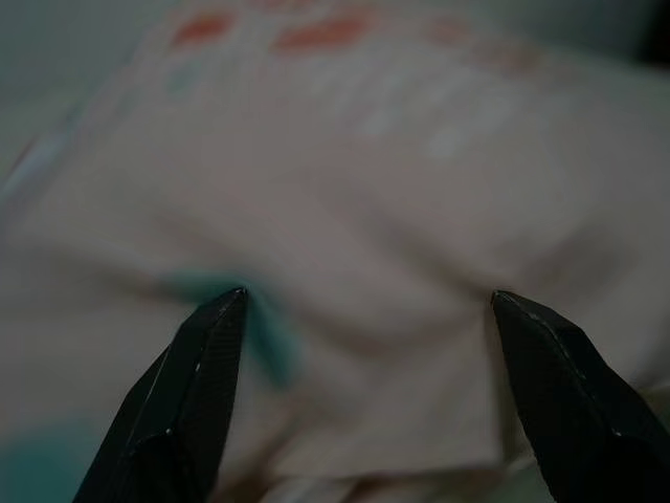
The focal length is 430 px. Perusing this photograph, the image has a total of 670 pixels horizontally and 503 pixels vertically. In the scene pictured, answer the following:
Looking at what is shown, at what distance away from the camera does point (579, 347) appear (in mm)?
82

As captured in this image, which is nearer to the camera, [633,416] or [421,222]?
[633,416]

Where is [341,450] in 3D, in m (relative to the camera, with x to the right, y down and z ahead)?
(0.002, 0.052, 0.109)

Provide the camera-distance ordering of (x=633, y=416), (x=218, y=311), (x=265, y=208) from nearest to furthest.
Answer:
(x=633, y=416) → (x=218, y=311) → (x=265, y=208)

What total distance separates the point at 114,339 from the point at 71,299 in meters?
0.016

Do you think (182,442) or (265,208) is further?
(265,208)

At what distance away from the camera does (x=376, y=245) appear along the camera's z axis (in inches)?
4.42

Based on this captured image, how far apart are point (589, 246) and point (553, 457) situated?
61mm

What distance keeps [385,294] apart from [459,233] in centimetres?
2.6

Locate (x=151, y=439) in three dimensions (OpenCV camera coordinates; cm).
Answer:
(-2.9, 3.0, 6.5)

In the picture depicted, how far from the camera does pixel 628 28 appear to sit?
889mm

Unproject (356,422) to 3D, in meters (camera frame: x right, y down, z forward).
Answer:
(0.005, 0.046, 0.109)

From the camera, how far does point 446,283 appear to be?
0.363 ft

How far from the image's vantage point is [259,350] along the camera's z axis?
10.7cm

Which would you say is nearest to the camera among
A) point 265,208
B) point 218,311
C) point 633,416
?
point 633,416

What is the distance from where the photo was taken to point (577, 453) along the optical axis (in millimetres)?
73

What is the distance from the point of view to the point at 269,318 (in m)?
0.107

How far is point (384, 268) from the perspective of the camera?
110mm

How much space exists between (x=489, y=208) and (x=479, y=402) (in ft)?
0.171

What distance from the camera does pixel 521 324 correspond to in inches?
3.75

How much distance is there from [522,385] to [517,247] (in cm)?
3.6
